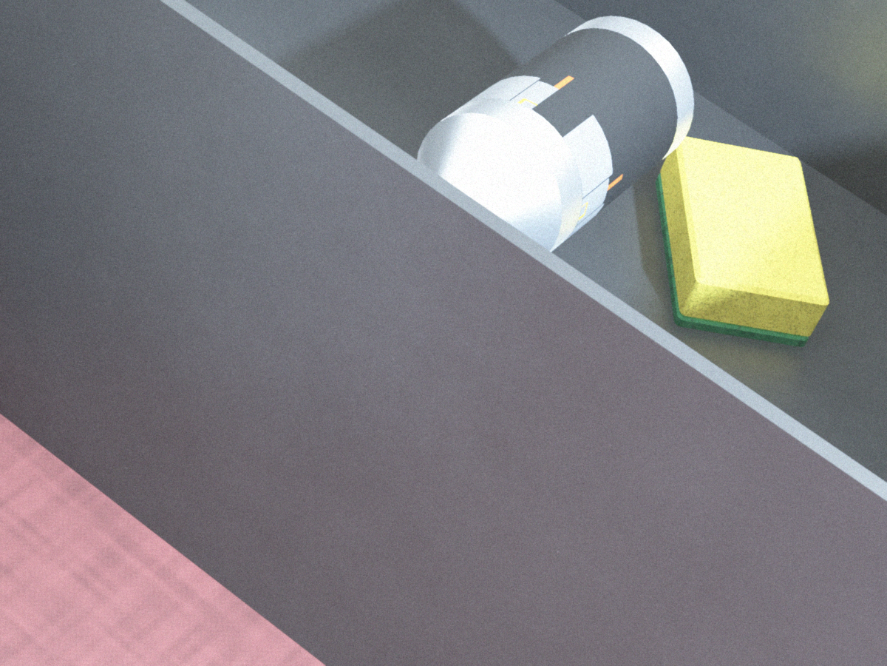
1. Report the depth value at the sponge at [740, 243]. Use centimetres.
88.9 cm
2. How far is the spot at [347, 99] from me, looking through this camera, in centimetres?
93.4 cm
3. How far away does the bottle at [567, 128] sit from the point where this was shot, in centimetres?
78.3 cm
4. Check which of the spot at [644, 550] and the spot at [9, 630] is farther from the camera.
the spot at [9, 630]
